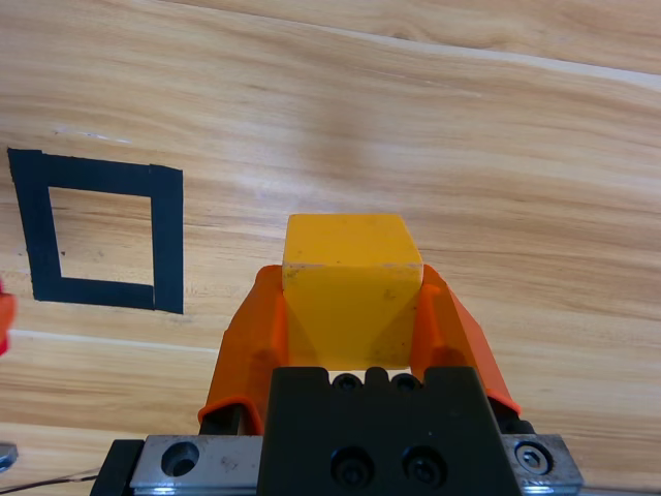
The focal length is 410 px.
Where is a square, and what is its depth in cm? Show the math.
Location: (166, 238)
Edges: (21, 224), (183, 238)
Span in pixels = √((183 − 21)² + (238 − 224)²) = 163 px
Actual span ≈ 10.2 cm
Distance = focal length × actual span ÷ span in pixels = 410 × 10.2 ÷ 163 = 25.7 cm
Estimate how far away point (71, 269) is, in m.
0.27
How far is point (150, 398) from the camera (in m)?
0.31
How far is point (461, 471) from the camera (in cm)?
6.3
